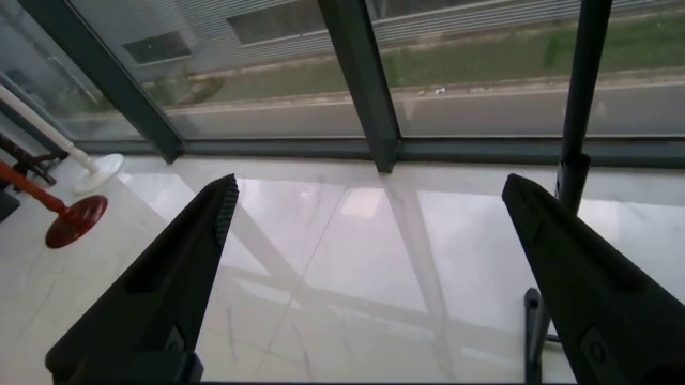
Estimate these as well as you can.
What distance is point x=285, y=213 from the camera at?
Looks like 167 cm.
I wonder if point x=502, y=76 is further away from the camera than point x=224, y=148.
No.
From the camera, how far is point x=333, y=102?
169 cm, roughly.
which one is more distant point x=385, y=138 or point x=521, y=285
point x=385, y=138
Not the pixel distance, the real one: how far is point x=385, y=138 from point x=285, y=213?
My estimate is 59 cm.
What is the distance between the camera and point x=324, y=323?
Maybe 123 cm.
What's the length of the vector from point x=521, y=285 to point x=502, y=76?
Around 75 cm.
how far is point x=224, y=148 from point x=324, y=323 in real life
143 cm or so.
